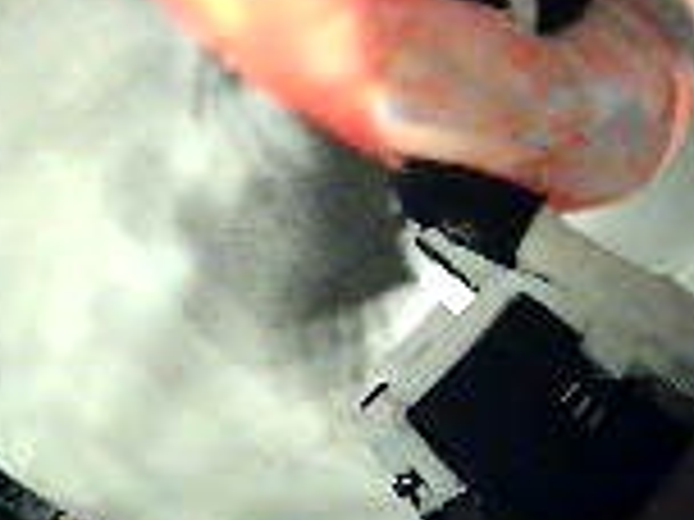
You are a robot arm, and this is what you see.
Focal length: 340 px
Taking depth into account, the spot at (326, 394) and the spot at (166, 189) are 0.095 m apart.
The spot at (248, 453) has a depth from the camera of 0.143 m.
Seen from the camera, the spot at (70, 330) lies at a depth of 0.118 m.
